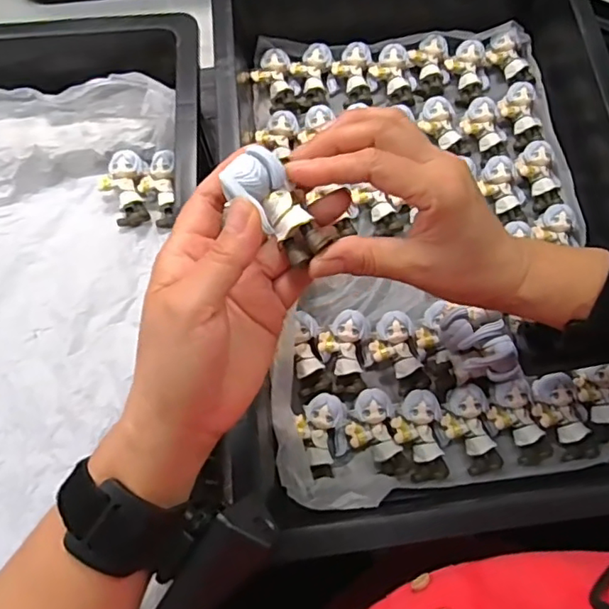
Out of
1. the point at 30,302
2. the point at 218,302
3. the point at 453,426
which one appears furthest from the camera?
the point at 30,302

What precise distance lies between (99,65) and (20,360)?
243 mm

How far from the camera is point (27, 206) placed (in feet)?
1.578

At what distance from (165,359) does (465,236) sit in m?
0.153

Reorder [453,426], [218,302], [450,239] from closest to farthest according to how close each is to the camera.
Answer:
[218,302] → [450,239] → [453,426]

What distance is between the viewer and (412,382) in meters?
0.415

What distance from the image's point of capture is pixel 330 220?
286 mm

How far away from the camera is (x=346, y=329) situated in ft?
1.360

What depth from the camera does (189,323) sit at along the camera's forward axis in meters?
0.241

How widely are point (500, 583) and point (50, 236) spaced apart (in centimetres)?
40.7

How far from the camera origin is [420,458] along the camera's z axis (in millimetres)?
389

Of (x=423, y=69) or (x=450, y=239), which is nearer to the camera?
(x=450, y=239)

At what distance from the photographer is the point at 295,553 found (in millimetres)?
300

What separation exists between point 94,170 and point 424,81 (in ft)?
0.973

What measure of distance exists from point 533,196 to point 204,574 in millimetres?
370

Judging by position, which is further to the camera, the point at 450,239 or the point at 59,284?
the point at 59,284

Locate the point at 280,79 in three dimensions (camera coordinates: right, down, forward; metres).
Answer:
(-0.020, -0.200, 0.491)

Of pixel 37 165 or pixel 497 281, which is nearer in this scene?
pixel 497 281

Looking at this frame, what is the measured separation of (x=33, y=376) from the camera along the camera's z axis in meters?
0.431

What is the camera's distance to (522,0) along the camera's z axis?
477 millimetres

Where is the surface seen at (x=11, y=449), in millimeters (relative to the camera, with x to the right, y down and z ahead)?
(-203, 101, 421)

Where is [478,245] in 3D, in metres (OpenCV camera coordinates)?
(0.089, -0.030, 0.276)

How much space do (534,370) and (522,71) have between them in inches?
11.58
